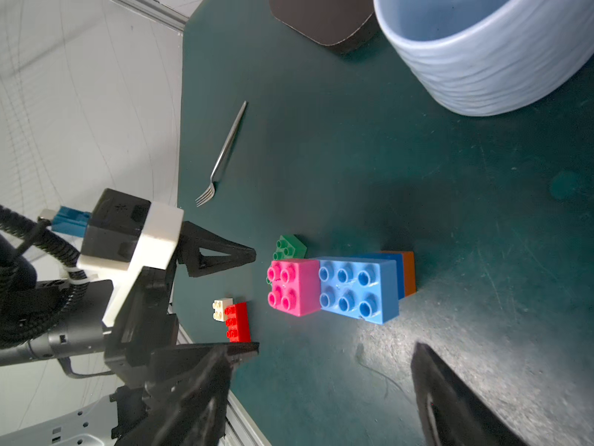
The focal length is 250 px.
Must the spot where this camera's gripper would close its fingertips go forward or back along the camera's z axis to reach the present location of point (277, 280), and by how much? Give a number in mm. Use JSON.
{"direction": "forward", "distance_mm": 79}

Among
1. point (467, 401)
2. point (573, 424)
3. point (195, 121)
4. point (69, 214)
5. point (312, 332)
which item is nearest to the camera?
point (467, 401)

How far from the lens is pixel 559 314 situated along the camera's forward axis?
13.6 centimetres

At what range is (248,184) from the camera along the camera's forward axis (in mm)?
407

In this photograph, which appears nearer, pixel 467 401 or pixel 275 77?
pixel 467 401

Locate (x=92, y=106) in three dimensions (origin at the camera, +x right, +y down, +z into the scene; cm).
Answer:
(-49.4, -26.4, 63.4)

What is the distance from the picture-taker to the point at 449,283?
0.18 m

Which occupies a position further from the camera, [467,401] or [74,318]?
[74,318]

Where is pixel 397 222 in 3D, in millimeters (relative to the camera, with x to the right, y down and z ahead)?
(88, -1, 213)

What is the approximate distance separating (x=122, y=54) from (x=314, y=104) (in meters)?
0.63

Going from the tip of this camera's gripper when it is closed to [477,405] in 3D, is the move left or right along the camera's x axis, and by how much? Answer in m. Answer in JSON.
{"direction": "right", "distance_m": 0.042}

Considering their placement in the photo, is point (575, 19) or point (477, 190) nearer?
point (575, 19)

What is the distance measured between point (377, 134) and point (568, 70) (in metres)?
0.13

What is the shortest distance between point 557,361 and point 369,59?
26.1cm

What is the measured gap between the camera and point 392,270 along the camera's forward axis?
147 mm

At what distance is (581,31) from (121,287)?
12.24 inches

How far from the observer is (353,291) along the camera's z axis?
15.1 cm

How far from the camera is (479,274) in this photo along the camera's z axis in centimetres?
16.6

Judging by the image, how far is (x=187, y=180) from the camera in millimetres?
646

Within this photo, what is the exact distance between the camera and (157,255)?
18.9 cm

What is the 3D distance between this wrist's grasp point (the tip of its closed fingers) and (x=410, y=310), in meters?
0.14

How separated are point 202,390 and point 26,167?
785 millimetres

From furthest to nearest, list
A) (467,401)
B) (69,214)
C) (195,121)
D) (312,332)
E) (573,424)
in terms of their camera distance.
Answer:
(195,121) > (312,332) > (69,214) > (573,424) > (467,401)

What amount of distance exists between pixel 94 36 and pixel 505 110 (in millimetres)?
838

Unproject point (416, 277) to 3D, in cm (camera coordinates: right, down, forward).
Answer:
(9.9, 4.2, 19.9)

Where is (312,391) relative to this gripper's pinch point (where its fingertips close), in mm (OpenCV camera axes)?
(11, 128, 189)

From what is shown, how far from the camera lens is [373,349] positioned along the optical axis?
228 millimetres
